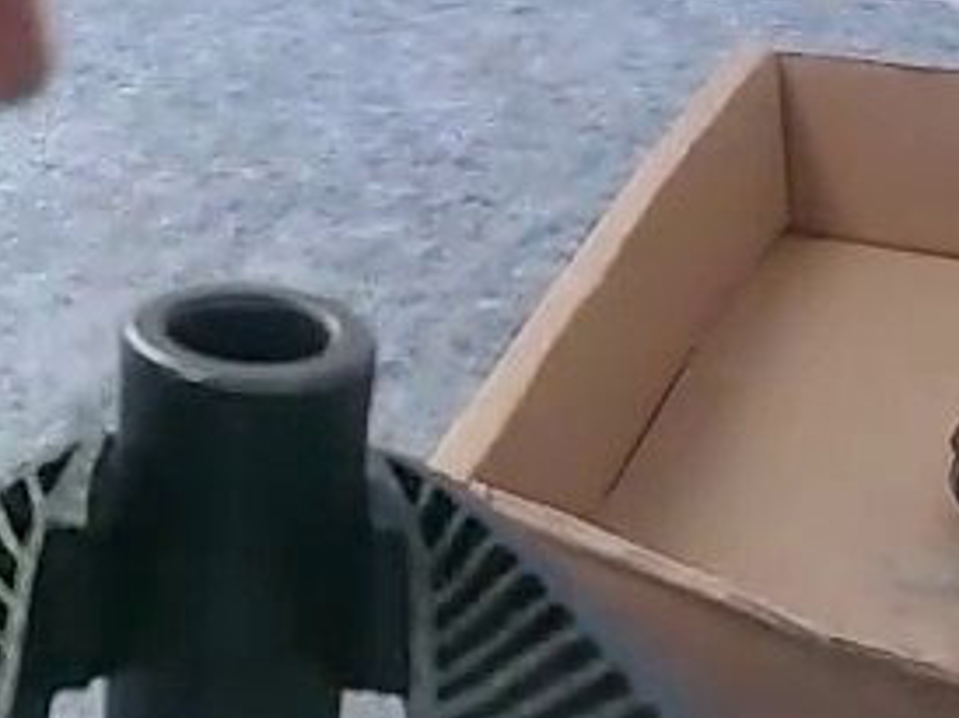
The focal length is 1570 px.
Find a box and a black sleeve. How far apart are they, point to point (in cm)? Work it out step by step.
Box: pixel (684, 264), depth ≈ 27.5 cm
Black sleeve: pixel (236, 509), depth ≈ 11.1 cm
Offset across the image ≈ 6.9 cm
Depth offset = 27.5 − 11.1 = 16.4 cm
Straight-line distance = √(offset across the image² + depth offset²) = √(6.9² + 16.4²) = 17.8 cm
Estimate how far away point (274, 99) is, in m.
0.407
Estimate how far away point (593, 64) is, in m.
0.413
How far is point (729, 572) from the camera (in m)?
0.236
